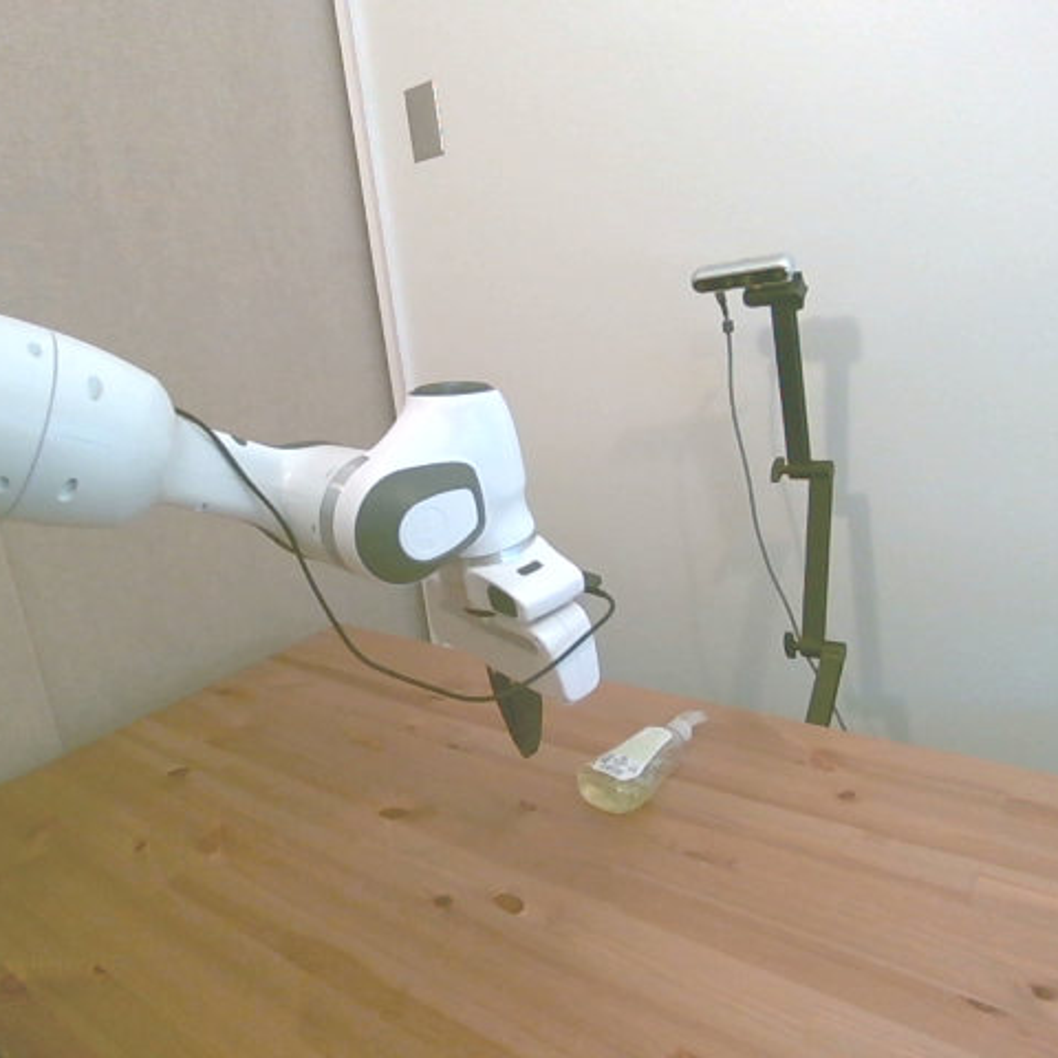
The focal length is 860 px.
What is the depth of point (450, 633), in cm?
80.1
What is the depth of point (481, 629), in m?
0.75
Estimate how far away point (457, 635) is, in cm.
79.1
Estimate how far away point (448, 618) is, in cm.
79.3
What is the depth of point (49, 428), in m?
0.44
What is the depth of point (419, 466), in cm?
61.6
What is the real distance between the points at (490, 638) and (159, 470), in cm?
33.7
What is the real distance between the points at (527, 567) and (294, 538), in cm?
18.5
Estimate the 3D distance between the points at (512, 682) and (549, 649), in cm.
10.6
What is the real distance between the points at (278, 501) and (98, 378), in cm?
22.5
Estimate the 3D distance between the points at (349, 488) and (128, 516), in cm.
15.8
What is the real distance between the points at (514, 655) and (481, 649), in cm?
5.1
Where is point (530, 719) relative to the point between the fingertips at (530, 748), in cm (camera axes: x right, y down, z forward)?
-0.2, -3.2, -2.7
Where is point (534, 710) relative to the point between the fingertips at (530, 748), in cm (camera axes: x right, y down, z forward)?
0.2, -4.0, -2.7
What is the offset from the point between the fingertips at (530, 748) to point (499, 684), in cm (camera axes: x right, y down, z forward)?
-2.9, -6.3, -2.3
